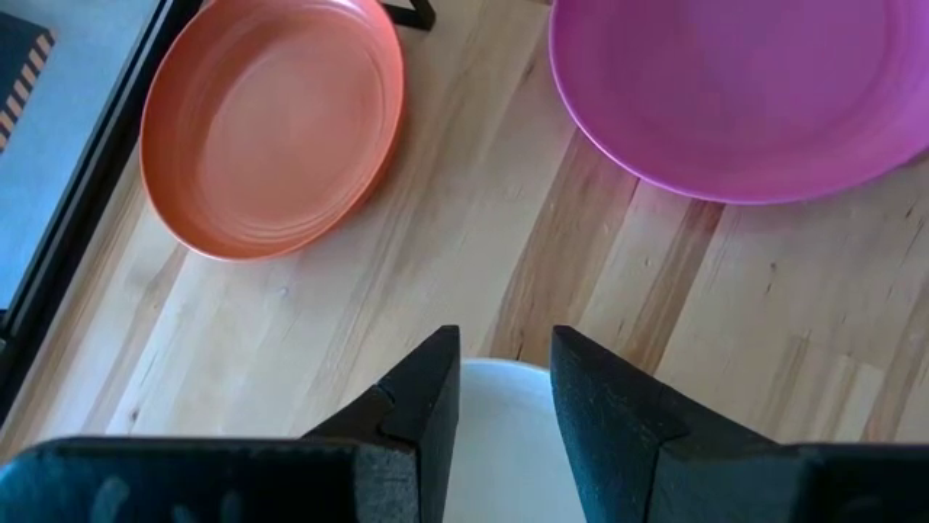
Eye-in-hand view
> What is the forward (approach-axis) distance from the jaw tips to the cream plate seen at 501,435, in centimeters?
The cream plate seen at 501,435 is 10.6 cm ahead.
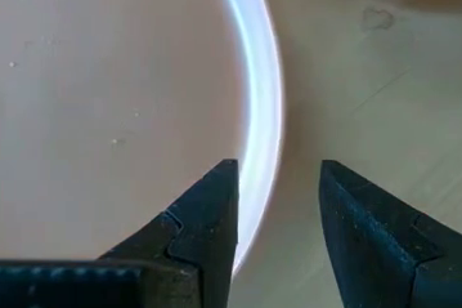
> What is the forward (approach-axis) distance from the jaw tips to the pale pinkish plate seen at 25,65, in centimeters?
The pale pinkish plate seen at 25,65 is 3.7 cm ahead.
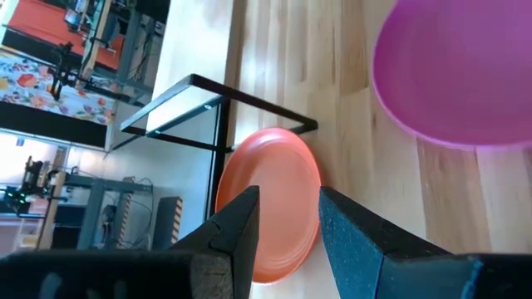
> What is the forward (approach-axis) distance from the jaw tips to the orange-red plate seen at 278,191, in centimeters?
The orange-red plate seen at 278,191 is 23.0 cm ahead.
